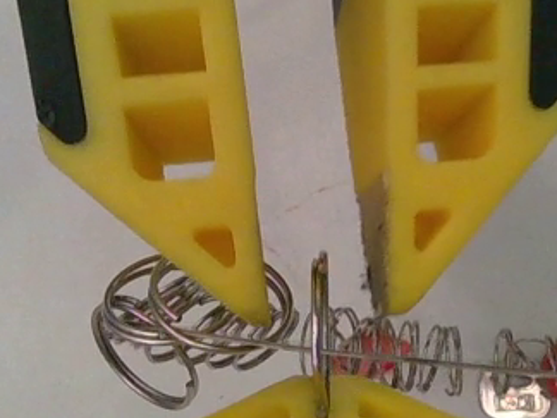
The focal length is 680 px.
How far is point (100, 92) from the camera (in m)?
0.084
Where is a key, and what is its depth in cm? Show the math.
Position in the image: (521, 406)
Edges: (482, 405), (542, 416)
Size in pixels = √((542 - 482)² + (416 - 405)²) = 61 px
Actual size ≈ 2.1 cm
Depth = focal length · actual size / size in pixels = 680 · 2.1 / 61 = 23.4 cm
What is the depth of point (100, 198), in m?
0.086
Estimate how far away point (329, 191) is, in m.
0.296
